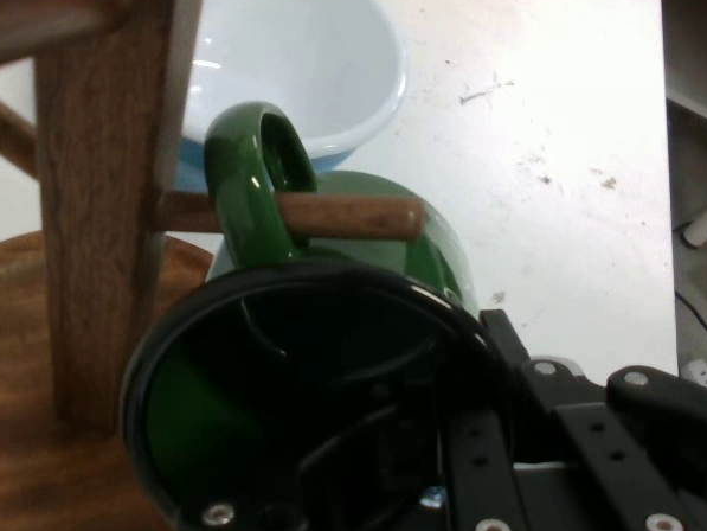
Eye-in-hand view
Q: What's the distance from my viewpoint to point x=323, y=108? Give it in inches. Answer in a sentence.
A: Point x=323, y=108 is at a depth of 14.1 in.
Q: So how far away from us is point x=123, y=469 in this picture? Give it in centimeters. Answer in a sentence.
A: Looking through the camera, point x=123, y=469 is about 25.3 cm away.
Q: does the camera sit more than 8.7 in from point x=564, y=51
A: yes
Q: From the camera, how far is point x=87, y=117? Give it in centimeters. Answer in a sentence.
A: In camera coordinates, point x=87, y=117 has a depth of 13.2 cm.
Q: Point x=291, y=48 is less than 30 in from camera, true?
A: yes
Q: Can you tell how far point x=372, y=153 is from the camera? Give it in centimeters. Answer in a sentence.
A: In camera coordinates, point x=372, y=153 has a depth of 39.2 cm.
